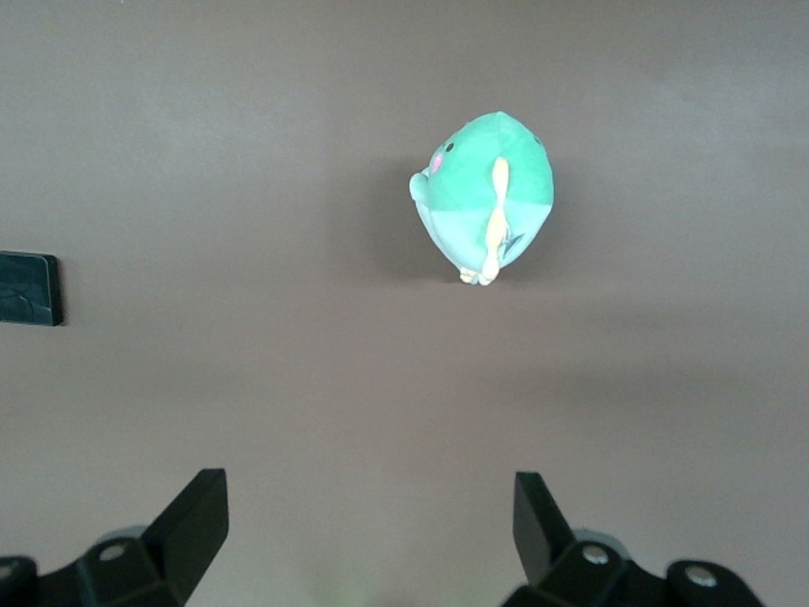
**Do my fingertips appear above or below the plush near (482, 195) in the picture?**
In the picture, the fingertips are below the plush near (482, 195).

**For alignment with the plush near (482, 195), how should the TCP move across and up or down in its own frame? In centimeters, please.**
Move the gripper 6.9 centimeters to the right and 11.8 centimeters up.

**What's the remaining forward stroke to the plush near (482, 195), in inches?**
Close to 8.7 inches.

